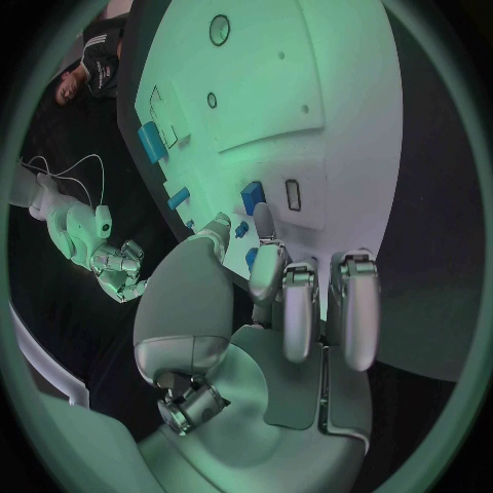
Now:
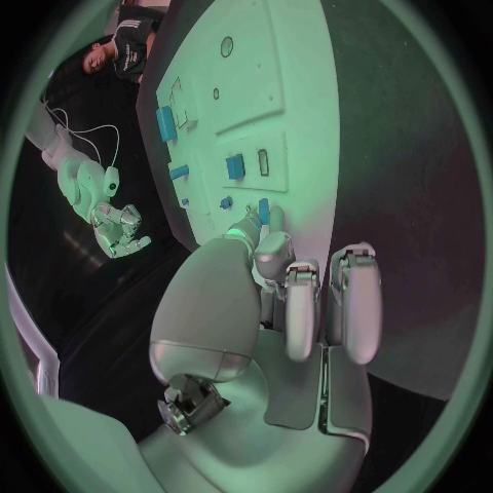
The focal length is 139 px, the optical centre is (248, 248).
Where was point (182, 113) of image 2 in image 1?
[169, 130]
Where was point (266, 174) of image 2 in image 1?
[297, 208]
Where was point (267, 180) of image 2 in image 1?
[298, 215]
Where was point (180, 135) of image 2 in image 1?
[171, 153]
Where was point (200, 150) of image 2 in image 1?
[200, 170]
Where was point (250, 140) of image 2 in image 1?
[272, 165]
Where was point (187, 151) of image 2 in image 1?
[183, 170]
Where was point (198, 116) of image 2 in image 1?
[190, 129]
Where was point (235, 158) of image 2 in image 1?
[254, 191]
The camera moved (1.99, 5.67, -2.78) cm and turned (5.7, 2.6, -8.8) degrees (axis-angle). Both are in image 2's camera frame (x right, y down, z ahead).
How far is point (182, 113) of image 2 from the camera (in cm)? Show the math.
In image 1: (169, 130)
Lens distortion: too large to triangulate
Estimated depth ≈ 17.5 cm
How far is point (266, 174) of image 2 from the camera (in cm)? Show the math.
In image 1: (297, 208)
Lens distortion: too large to triangulate
Estimated depth ≈ 14.5 cm
